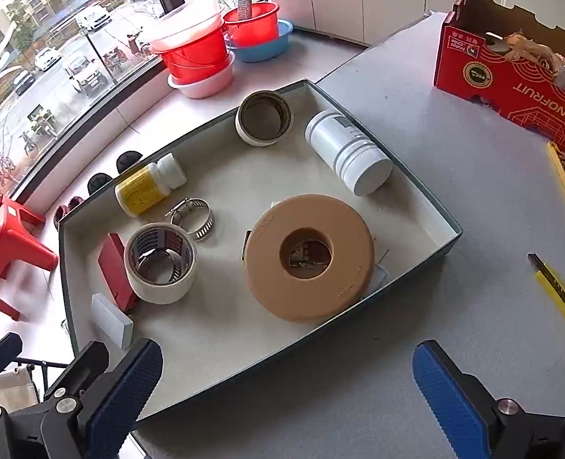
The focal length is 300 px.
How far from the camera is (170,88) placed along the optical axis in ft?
4.472

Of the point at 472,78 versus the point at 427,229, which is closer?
the point at 427,229

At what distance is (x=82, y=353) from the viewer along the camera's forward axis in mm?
125

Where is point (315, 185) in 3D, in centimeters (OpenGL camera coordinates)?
(2.7, 3.6, -24.8)

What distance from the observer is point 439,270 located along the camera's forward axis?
20.1 cm

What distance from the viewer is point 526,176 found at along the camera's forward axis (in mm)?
226

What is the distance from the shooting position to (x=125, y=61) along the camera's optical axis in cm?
118.9

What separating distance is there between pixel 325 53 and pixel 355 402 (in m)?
1.507

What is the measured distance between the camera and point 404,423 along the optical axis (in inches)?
6.10

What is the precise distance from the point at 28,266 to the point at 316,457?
1487 millimetres

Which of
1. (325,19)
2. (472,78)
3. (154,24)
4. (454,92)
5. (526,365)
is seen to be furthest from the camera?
(325,19)

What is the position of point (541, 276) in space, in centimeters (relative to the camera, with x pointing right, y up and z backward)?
(20.8, -3.3, -17.5)

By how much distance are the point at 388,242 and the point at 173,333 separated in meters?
0.174

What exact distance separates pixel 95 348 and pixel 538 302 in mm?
309

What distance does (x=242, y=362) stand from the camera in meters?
0.189

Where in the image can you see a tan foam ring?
[311, 256]

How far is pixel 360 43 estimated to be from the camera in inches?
48.00

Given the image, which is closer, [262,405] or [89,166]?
[262,405]
